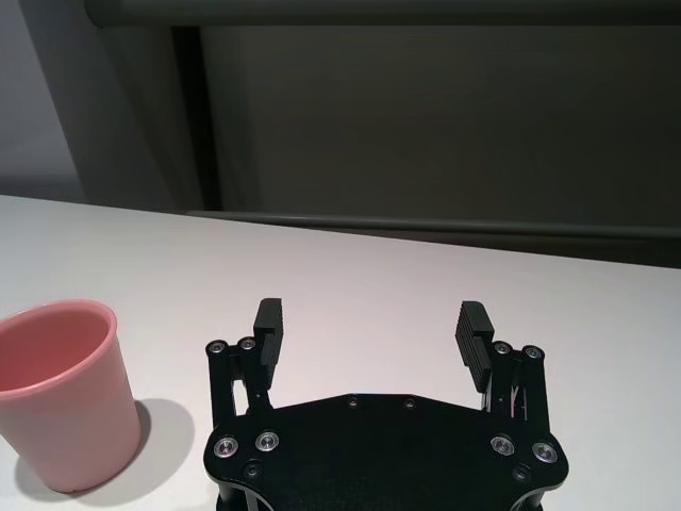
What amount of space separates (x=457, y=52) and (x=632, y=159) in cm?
41.5

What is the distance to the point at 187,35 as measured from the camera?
2.780ft

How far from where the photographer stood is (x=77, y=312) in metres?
0.23

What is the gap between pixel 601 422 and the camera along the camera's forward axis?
0.26 metres

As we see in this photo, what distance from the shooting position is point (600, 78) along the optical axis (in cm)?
76.6

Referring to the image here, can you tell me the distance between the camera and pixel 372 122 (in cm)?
85.9

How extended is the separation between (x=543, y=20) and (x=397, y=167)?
389 millimetres

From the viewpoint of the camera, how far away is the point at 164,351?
314 millimetres

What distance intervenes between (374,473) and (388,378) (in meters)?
0.20

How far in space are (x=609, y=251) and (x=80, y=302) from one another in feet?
3.06

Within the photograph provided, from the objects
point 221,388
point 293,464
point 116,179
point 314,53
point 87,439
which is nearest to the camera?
point 293,464

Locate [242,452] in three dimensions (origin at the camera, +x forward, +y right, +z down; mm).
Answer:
(102, -25, 47)

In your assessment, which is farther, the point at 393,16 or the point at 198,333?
the point at 393,16

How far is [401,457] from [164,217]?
486 millimetres

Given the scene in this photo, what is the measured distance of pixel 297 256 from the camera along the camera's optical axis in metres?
0.43

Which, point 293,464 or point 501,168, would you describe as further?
point 501,168

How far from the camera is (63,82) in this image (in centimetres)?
56.6

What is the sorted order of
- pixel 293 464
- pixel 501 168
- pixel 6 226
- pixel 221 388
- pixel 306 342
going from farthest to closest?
1. pixel 501 168
2. pixel 6 226
3. pixel 306 342
4. pixel 221 388
5. pixel 293 464

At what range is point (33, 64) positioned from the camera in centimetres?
52.8

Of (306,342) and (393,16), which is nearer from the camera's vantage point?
(306,342)

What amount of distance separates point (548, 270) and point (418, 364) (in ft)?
0.63

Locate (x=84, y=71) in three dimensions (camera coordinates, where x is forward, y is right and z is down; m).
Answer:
(0.603, -0.375, -0.273)

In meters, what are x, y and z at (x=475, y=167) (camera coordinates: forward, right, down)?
(0.883, 0.279, -0.195)
